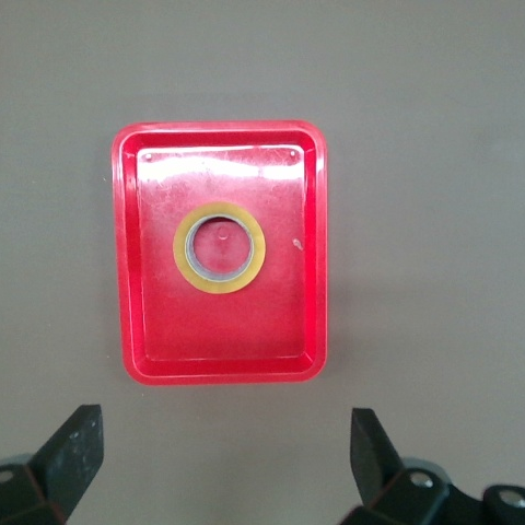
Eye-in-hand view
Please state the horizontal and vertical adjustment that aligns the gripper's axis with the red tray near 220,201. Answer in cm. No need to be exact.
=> 4 left and 10 up
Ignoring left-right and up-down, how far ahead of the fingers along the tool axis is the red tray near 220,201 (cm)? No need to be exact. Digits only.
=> 40
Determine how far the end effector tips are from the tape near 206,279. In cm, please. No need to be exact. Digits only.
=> 36
